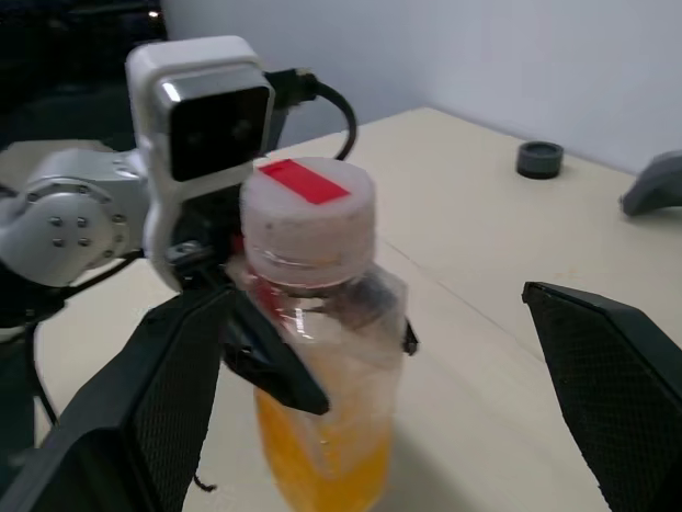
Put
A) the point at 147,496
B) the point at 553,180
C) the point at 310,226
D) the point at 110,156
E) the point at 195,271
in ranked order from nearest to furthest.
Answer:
the point at 147,496
the point at 310,226
the point at 195,271
the point at 110,156
the point at 553,180

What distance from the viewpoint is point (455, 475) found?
27.0cm

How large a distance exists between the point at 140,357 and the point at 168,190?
10.8 centimetres

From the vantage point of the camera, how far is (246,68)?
15.3 centimetres

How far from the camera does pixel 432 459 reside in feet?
0.916

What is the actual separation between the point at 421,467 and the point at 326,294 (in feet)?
0.665

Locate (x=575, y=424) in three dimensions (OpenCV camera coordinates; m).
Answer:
(0.045, 0.032, 0.082)

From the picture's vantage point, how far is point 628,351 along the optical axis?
6.8 centimetres

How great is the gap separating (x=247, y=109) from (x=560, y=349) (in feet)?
0.411

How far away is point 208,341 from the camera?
83 millimetres

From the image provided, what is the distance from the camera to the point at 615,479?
0.070m

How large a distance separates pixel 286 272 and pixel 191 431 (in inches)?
2.15

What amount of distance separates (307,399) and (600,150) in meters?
0.606

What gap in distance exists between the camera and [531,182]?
561 mm

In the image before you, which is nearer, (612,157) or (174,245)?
(174,245)

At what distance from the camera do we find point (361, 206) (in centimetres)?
11.5

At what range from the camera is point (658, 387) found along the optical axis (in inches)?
2.44

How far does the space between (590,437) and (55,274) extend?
0.241 m

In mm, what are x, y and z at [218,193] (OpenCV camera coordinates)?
(-49, -25, 171)

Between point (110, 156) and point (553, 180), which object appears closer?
point (110, 156)

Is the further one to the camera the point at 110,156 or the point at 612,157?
the point at 612,157

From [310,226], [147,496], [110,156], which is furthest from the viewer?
[110,156]

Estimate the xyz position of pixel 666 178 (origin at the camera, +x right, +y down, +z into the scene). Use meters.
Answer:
(0.326, -0.078, 0.431)
